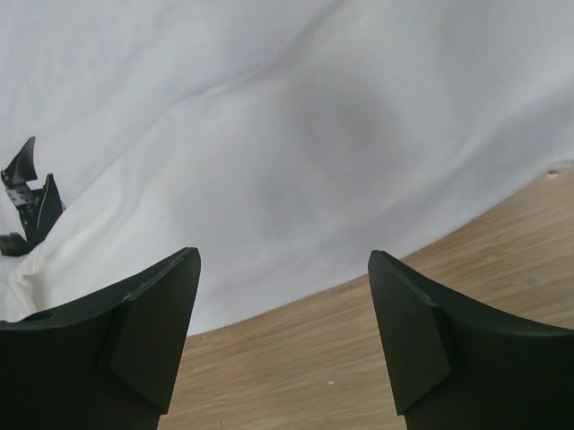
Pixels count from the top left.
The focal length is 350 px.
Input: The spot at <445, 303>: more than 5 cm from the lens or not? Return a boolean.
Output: true
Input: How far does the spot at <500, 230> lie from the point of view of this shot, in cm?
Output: 18.5 cm
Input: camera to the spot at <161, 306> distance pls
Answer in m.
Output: 0.105 m
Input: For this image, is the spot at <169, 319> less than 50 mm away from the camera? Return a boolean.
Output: false
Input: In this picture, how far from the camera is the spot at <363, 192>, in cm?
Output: 20.2 cm
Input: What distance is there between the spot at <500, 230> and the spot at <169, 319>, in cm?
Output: 16.9 cm
